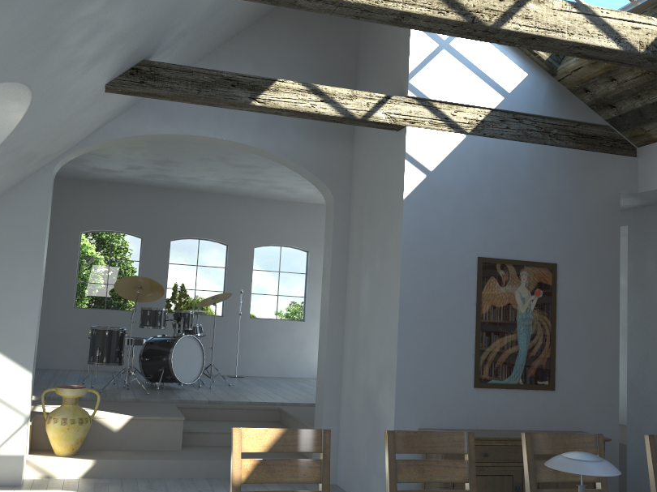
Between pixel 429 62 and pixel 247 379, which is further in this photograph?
pixel 247 379

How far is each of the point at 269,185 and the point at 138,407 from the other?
431cm

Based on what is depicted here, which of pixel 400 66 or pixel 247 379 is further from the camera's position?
pixel 247 379

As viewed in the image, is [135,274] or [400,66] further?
[135,274]

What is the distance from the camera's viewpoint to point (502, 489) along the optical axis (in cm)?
542

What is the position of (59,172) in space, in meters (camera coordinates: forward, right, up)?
(10.58, -4.02, 1.10)

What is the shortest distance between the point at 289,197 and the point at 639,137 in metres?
6.39

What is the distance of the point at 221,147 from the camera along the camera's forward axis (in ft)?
27.8

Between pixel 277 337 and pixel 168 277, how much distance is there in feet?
6.72

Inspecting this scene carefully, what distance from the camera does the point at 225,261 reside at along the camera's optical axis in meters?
11.8

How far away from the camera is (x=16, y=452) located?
589 cm

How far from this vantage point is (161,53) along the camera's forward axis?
539cm

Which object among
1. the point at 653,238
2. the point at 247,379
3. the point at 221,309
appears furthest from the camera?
the point at 221,309

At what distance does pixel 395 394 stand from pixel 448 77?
260 cm

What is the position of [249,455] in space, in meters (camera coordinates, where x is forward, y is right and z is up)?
(6.94, -0.76, -2.02)

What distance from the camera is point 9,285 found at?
5.96m

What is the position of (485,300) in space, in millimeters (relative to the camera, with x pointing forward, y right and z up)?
(5884, 1268, -439)

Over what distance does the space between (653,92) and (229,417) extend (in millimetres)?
5351

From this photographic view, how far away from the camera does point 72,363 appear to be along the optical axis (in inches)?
429

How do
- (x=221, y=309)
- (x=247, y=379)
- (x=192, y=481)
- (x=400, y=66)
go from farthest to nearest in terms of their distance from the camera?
(x=221, y=309) → (x=247, y=379) → (x=192, y=481) → (x=400, y=66)

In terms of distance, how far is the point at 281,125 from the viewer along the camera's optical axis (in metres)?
6.81

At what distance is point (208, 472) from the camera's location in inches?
260

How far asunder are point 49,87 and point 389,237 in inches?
114
